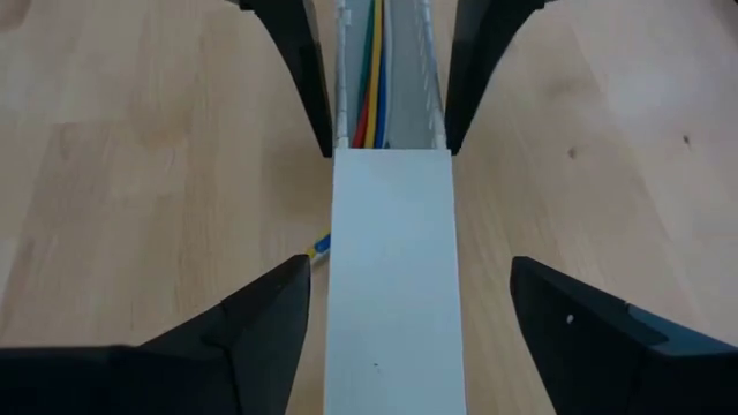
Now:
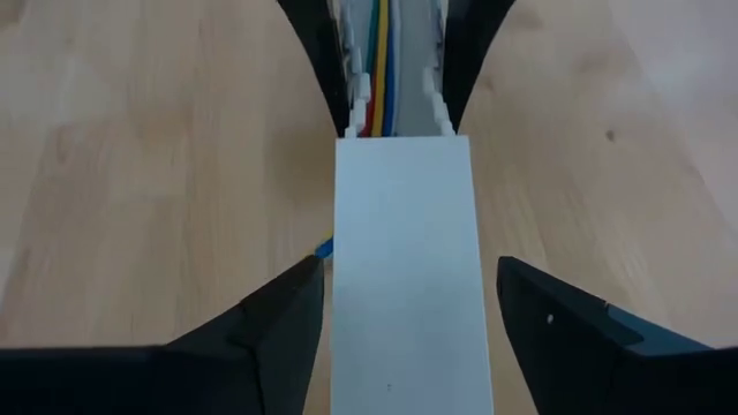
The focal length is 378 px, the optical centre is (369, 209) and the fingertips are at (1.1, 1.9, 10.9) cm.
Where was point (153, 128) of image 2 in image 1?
[154, 132]
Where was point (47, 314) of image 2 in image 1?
[48, 305]
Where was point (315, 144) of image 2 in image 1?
[306, 154]
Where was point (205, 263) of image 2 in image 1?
[202, 260]
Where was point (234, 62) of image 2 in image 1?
[233, 74]
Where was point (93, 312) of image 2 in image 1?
[93, 305]
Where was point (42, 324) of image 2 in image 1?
[42, 315]
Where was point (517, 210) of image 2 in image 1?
[487, 219]
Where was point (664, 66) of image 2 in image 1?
[624, 94]
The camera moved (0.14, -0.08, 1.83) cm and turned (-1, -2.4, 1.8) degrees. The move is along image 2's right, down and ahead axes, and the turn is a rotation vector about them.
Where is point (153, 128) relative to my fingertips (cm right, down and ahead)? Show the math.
Match in image 1: (154, 132)
Lens distortion: small
With the camera's turn undone = (154, 132) rotated by (1, 2.4, -1.8) degrees = (171, 133)
Parallax in x = 171 - 153 = 18 px
Pixels from centre = 171 - 369 = -198 px
Depth = (focal length · move right - pixels from centre · move ahead) / parallax = (378 · 0.14 - (-198) · 1.83) / 18 = (52.92 - (-362.34)) / 18 = 415.26 / 18 = 23.1 cm
Right of the camera = (x - centre x) · depth / focal length = (153 - 369) · 23.1 / 378 = -13.2 cm
Down from the camera = (y - centre y) · depth / focal length = (128 - 209) · 23.1 / 378 = -5.0 cm
From the fingertips = (right, down, depth) - fingertips = (-13.2, -5.0, 23.1) - (1.1, 1.9, 10.9) = (-14.3, -6.9, 12.2) cm
Between the fingers? no
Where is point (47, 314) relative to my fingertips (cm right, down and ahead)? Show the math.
Match in image 1: (48, 305)
Lens distortion: small
With the camera's turn undone = (48, 305) rotated by (1, 2.4, -1.8) degrees = (79, 304)
Parallax in x = 79 - 47 = 32 px
Pixels from centre = 79 - 369 = -290 px
Depth = (focal length · move right - pixels from centre · move ahead) / parallax = (378 · 0.14 - (-290) · 1.83) / 32 = (52.92 - (-530.7)) / 32 = 583.62 / 32 = 18.2 cm
Right of the camera ≈ -15.7 cm
Down from the camera ≈ 5.1 cm
From the fingertips = (right, down, depth) - fingertips = (-15.7, 5.1, 18.2) - (1.1, 1.9, 10.9) = (-16.8, 3.2, 7.3) cm
Between the fingers? no
